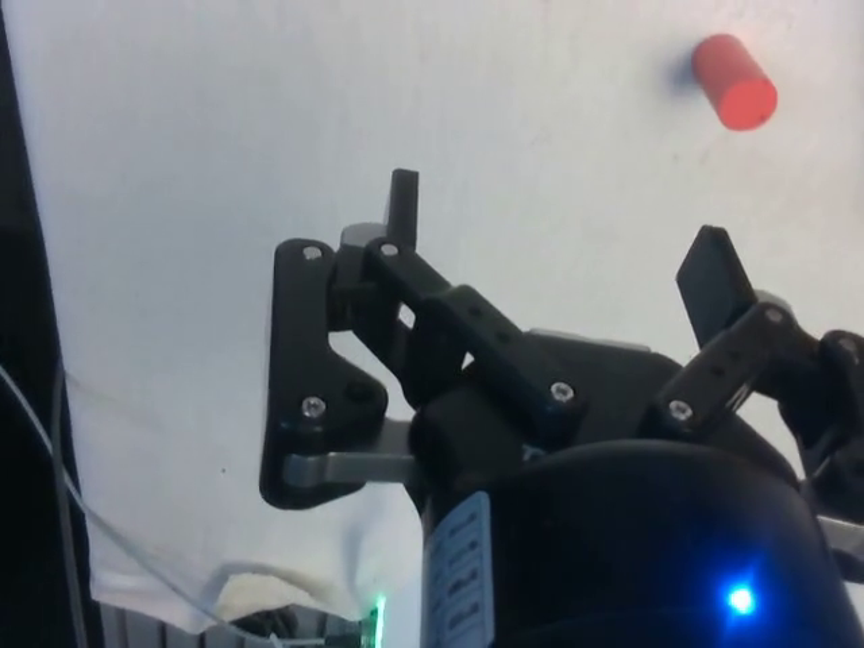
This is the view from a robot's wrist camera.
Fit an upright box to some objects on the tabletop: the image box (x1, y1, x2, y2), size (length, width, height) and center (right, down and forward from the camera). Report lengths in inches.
red cylinder: [693, 34, 778, 131], [1.1, 1.1, 2.4], [6.0, -5.0, 16.9] in

